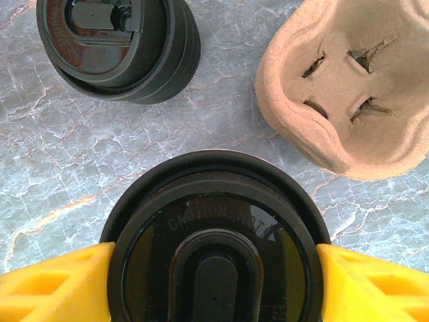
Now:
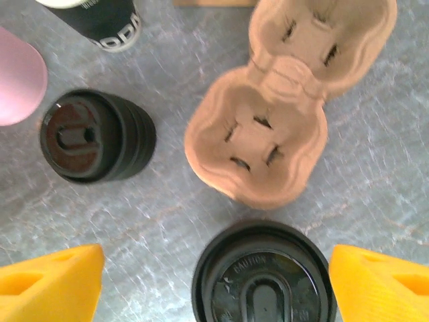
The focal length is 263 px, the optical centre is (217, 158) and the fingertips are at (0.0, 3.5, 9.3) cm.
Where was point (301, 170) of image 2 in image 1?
[424, 136]
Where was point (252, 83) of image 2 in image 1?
out of view
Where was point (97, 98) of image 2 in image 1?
out of view
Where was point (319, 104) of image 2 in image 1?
out of view
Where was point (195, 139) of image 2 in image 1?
[282, 58]
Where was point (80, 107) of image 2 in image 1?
out of view
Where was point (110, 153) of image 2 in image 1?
[146, 54]
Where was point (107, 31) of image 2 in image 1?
out of view
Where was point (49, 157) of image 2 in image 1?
[48, 42]
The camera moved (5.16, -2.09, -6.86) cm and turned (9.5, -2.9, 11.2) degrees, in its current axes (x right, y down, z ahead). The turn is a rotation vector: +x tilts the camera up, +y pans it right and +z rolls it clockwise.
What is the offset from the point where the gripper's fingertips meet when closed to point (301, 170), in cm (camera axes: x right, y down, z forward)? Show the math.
Match in image 1: (424, 136)
Lens distortion: small
With the camera's turn undone = (424, 136) rotated by (-9.5, 2.9, -11.2) degrees = (439, 137)
Shift in x = 439 - 301 = 138 px
Pixels from centre = 439 - 217 = 222 px
Depth = (focal length × move right - pixels from centre × move ahead) / shift = (263 × 5.16 - 222 × (-6.86)) / 138 = (1357.08 - (-1522.92)) / 138 = 2880 / 138 = 20.9 cm
Right of the camera = (x - centre x) × depth / focal length = (301 - 217) × 20.9 / 263 = 6.7 cm
Down from the camera = (y - centre y) × depth / focal length = (170 - 158) × 20.9 / 263 = 1.0 cm
Offset = (right, down, depth) - fingertips = (6.7, 1.0, 20.9) - (0.0, 3.5, 9.3) = (6.7, -2.5, 11.6) cm
Between the fingers? no
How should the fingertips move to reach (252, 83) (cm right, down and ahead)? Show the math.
Match in image 1: out of view, so can't triangulate
Depth by eye ≈ 22.3 cm
Right of the camera = (x - centre x) × depth / focal length = (252 - 217) × 22.3 / 263 = 3.0 cm
Down from the camera = (y - centre y) × depth / focal length = (83 - 158) × 22.3 / 263 = -6.4 cm
Offset = (right, down, depth) - fingertips = (3.0, -6.4, 22.3) - (0.0, 3.5, 9.3) = (3.0, -9.9, 13.0) cm
Between the fingers? no
